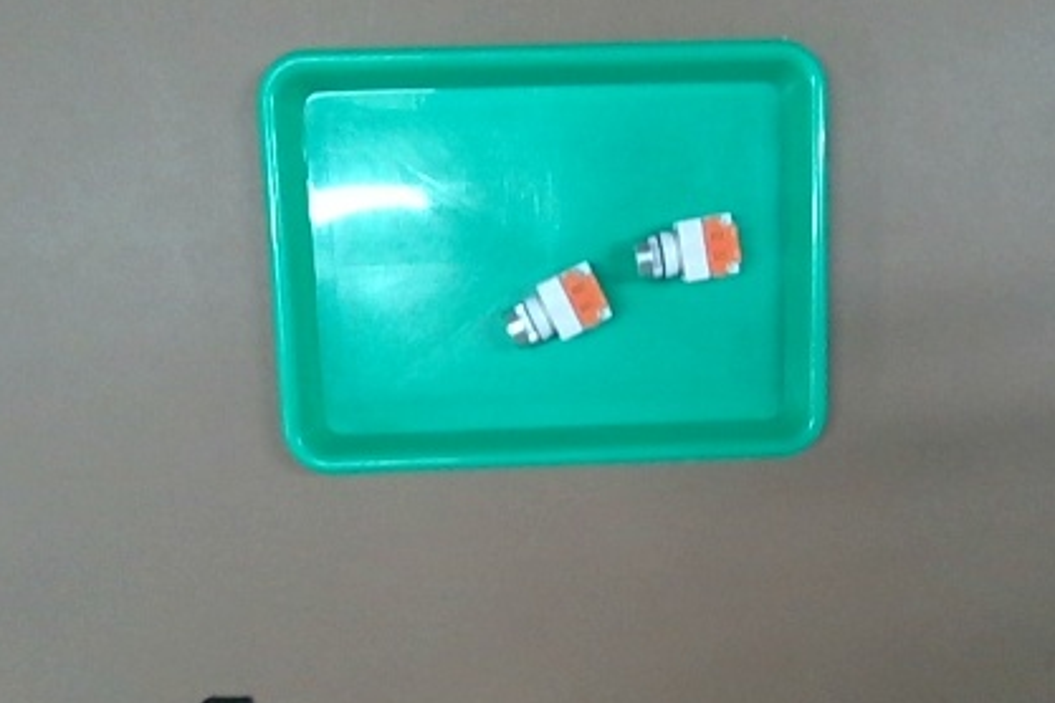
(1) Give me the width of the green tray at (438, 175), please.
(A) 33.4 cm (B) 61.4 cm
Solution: (A)
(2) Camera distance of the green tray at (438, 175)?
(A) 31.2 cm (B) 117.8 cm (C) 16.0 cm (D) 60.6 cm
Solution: (D)
